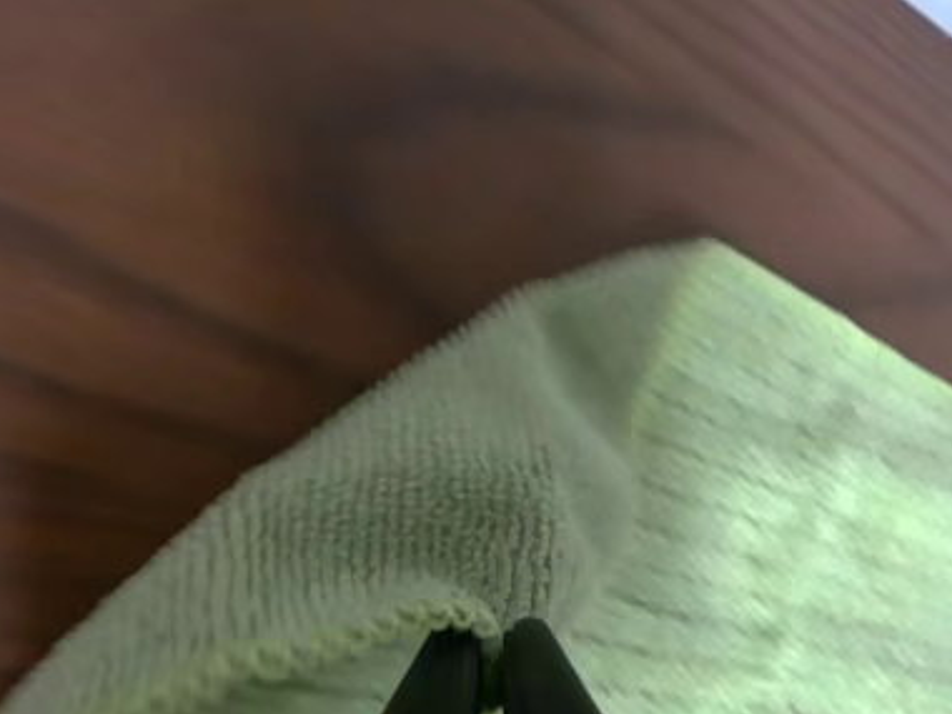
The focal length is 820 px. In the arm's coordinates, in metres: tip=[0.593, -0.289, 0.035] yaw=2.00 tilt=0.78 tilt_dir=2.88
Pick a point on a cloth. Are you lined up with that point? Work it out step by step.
Cloth: pixel (657, 467)
Going straight down, the gripper lands at: (342, 609)
Offset right in the picture ≈ 0.062 m
Offset up in the picture ≈ 0.023 m
Picture right, in the arm's axes = (cos(yaw), sin(yaw)) = (cos(2.00), sin(2.00)) = (-0.416, 0.909)
Picture up, in the arm's axes = (-sin(yaw), cos(yaw)) = (-0.909, -0.416)
Move = offset right * picture right + offset up * picture up = 0.062 * (-0.416, 0.909) + 0.023 * (-0.909, -0.416) = (-0.047, 0.047) m
New position = tip + move = (0.593, -0.289) + (-0.047, 0.047) = (0.546, -0.242) m
Distance to move = sqrt((-0.047)^2 + 0.047^2) = 0.066 m
Lined up (within 0.02 m)? 0.066 >= 0.02, so no
